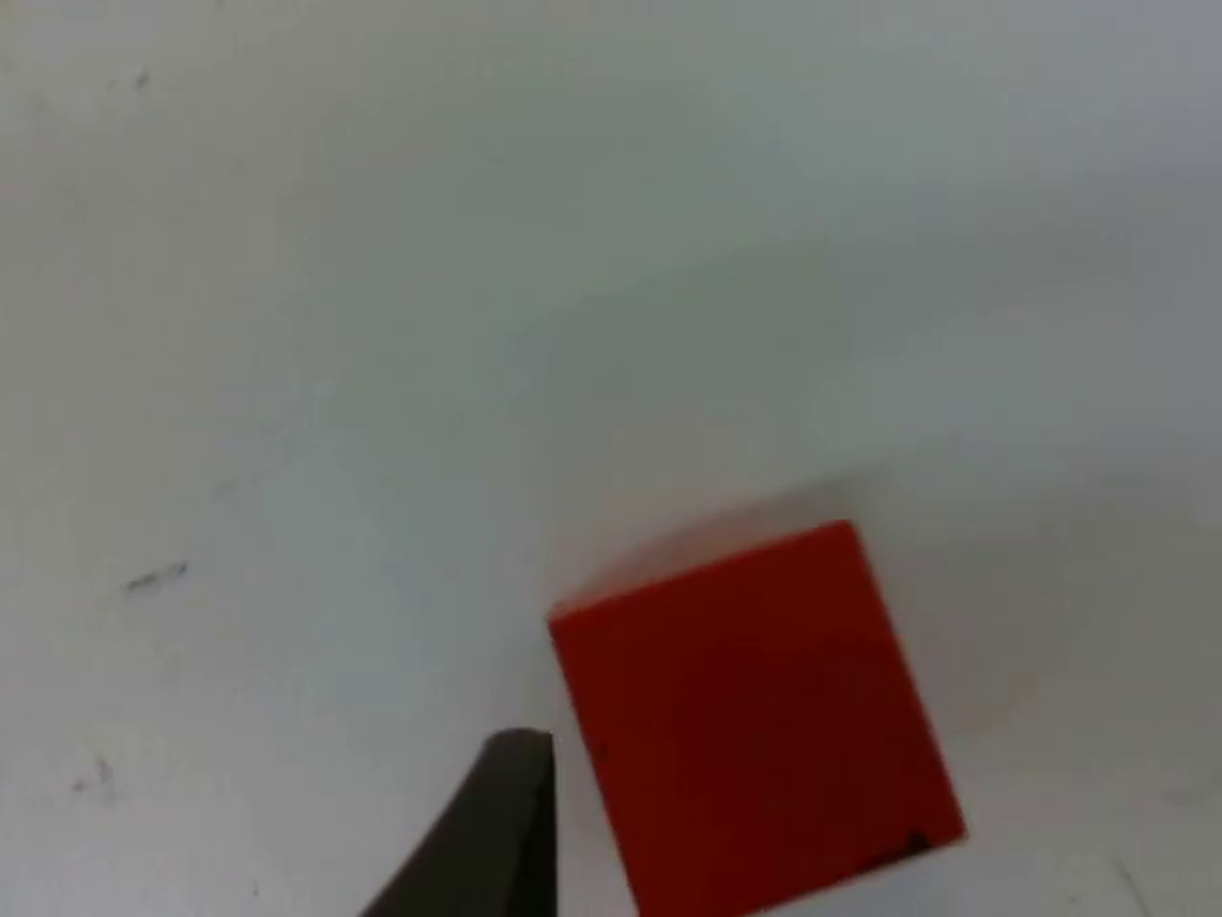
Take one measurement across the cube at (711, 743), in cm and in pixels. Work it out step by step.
Physical size ≈ 5.0 cm
Edge pixels: (598, 781), (912, 678)
Size in pixels = √((912 − 598)² + (781 − 678)²) = 330 px
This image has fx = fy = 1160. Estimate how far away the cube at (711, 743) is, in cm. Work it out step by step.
Depth = focal length × physical size ÷ size in pixels = 1160 × 5.0 ÷ 330 = 17.6 cm
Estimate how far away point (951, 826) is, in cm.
17.5
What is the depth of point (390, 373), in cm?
22.6
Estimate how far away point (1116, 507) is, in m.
0.24
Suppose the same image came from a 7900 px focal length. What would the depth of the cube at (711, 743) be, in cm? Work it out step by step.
Depth = focal length × physical size ÷ size in pixels = 7900 × 5.0 ÷ 330 = 119.7 cm
